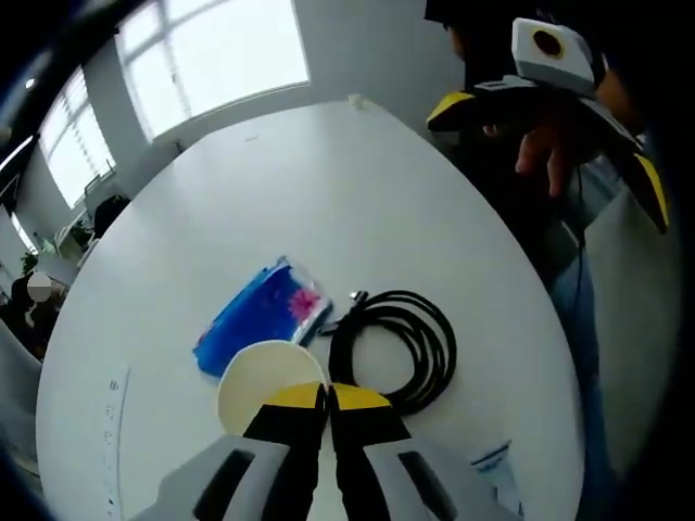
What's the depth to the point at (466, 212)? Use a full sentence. The range from the camera to the point at (466, 212) is 12.6 in.
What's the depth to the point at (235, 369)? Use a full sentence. The range from the camera to the point at (235, 369) is 5.2 in.
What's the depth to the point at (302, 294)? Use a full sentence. The range from the camera to the point at (302, 294) is 10.4 in.
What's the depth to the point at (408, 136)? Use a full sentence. The range from the camera to the point at (408, 136) is 22.2 in.
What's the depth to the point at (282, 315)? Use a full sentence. The range from the camera to the point at (282, 315) is 9.6 in.
